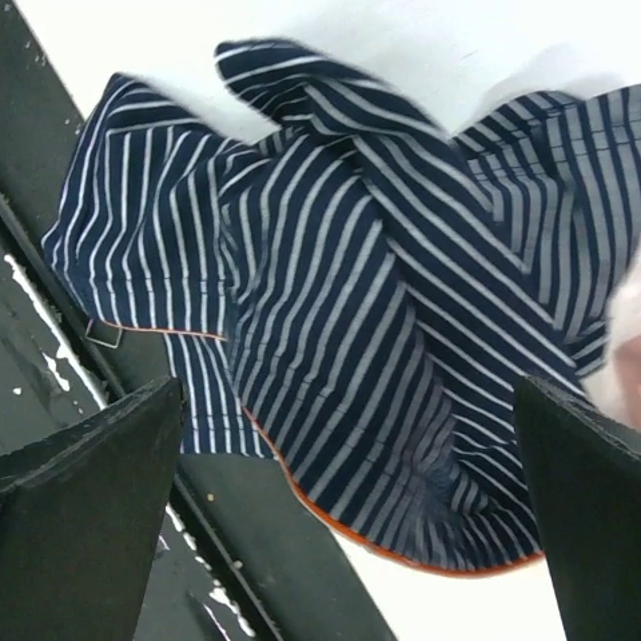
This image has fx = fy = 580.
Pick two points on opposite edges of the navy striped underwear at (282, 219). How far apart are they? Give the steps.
Real size ≈ 19.5 cm
Endpoints: (81, 136), (602, 352)
Size in the image = √((602 - 81)² + (352 - 136)²) = 564 px
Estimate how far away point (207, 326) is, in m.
0.201
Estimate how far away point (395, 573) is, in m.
0.229
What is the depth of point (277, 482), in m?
0.222
